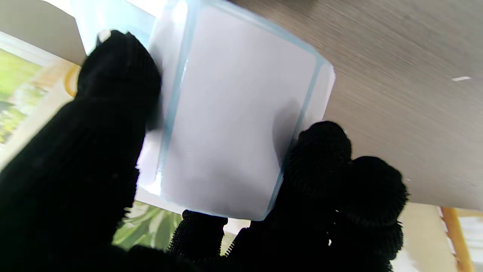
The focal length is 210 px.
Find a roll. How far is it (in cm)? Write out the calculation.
Position in the image: (234, 124)
Edge pixels: (178, 205), (262, 17)
Apparent size = sqrt((262 - 178)^2 + (205 - 17)^2) = 206 px
Real size ≈ 8.3 cm
Depth = focal length * real size / apparent size = 210 * 8.3 / 206 = 8.5 cm
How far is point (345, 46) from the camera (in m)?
0.142
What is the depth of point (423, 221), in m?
0.467
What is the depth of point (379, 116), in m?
0.203
